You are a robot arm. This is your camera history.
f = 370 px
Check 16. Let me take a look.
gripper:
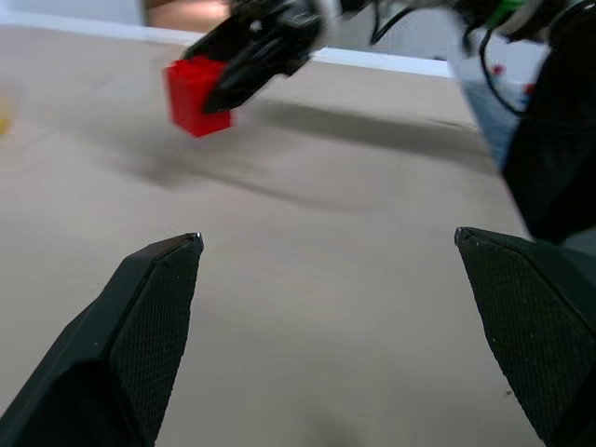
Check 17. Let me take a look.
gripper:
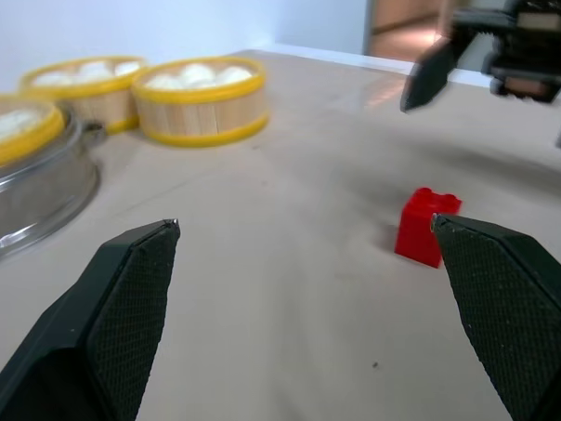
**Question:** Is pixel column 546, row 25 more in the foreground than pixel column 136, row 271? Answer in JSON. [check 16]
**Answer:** {"value": false}

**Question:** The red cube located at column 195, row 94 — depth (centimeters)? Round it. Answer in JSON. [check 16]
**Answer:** {"value_cm": 25}

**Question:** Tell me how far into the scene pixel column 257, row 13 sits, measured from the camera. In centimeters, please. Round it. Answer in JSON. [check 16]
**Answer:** {"value_cm": 24}

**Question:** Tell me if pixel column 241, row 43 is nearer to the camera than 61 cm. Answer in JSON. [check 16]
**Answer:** {"value": true}

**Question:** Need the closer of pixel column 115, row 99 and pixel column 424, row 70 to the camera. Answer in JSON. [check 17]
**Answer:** {"value": "pixel column 424, row 70"}

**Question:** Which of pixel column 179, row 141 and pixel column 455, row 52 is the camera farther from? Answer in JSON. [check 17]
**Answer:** {"value": "pixel column 179, row 141"}

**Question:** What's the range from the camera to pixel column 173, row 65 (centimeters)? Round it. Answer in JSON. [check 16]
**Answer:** {"value_cm": 26}

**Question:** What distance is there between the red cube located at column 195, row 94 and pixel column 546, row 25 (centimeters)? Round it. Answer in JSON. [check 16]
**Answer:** {"value_cm": 28}

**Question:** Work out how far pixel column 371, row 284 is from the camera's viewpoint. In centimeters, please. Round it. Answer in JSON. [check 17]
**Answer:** {"value_cm": 22}

